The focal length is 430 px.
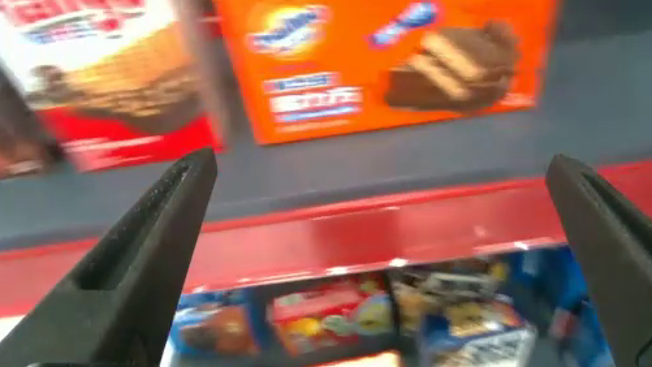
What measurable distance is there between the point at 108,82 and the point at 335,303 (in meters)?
0.353

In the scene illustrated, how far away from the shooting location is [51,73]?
0.227m

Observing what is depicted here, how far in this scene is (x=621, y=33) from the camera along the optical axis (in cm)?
32.0

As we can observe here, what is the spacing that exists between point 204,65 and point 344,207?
0.108 meters

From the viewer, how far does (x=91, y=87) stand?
232mm

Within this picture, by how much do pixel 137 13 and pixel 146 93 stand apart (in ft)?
0.138

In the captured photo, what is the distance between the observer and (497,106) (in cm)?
24.8

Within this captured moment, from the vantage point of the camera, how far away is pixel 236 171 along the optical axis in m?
0.245

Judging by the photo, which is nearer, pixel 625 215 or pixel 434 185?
pixel 625 215

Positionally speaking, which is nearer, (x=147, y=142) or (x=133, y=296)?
(x=133, y=296)

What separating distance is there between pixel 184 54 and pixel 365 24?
9.1 centimetres

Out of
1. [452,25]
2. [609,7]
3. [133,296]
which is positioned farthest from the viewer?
[609,7]

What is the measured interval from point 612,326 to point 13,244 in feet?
0.876

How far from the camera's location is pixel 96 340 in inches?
2.79

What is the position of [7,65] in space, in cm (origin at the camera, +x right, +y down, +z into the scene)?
(-15.7, -5.8, 22.3)

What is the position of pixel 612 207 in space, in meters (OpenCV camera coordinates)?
(0.068, 0.006, 0.099)

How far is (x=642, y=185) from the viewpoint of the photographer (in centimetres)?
22.2

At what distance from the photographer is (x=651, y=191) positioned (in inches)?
8.78

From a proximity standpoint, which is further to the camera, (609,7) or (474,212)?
(609,7)

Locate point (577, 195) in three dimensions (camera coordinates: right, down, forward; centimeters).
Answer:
(6.4, 0.3, 10.7)

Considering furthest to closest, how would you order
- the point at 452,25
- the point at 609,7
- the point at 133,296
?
1. the point at 609,7
2. the point at 452,25
3. the point at 133,296

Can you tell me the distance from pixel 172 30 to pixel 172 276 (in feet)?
0.497

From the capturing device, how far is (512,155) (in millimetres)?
226
